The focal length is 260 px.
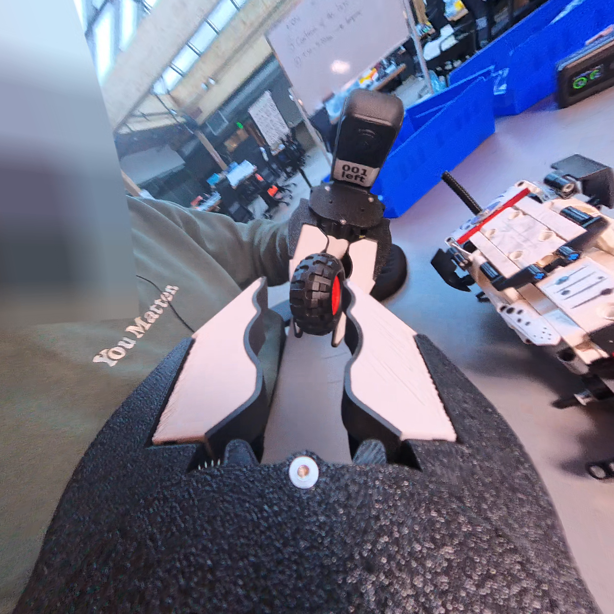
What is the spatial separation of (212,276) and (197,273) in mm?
22

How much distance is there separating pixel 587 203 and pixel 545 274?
67 millimetres

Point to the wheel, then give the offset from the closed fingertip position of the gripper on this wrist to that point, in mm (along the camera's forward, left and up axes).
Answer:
[312,295], offset (2, -3, -7)

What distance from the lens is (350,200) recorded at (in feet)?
0.816

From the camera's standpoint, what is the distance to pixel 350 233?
244 mm

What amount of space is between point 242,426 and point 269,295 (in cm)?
51.0

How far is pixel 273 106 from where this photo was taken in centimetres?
214.4

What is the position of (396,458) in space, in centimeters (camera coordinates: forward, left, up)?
(6.6, -2.3, -3.9)

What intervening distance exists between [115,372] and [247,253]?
0.281 m

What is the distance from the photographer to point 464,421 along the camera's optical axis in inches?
2.58

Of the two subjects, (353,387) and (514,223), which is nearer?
(353,387)

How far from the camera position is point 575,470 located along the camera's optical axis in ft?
0.471

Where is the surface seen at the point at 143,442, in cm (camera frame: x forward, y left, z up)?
(6.1, 3.8, -3.2)

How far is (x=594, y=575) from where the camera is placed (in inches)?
4.67

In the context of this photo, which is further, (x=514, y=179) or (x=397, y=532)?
(x=514, y=179)

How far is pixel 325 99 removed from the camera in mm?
2112

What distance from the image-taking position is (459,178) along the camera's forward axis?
451mm

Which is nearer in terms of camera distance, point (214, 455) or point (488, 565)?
point (488, 565)
